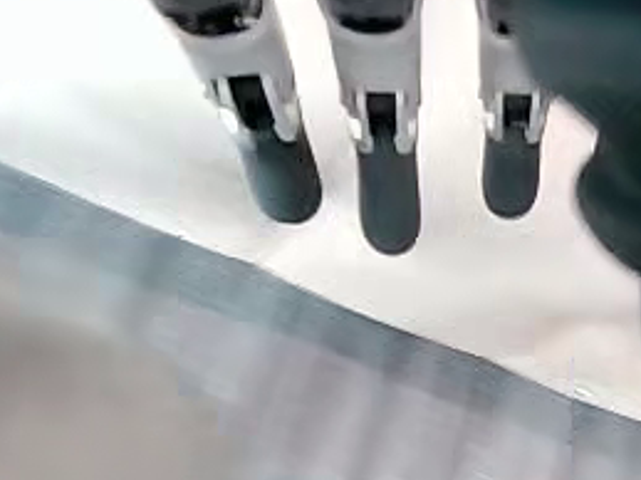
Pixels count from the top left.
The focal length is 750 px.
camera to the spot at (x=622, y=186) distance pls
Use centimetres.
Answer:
5.7 cm.
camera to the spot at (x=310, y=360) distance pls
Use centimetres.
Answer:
60.3 cm.
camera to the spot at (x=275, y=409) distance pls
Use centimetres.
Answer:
58.6 cm.
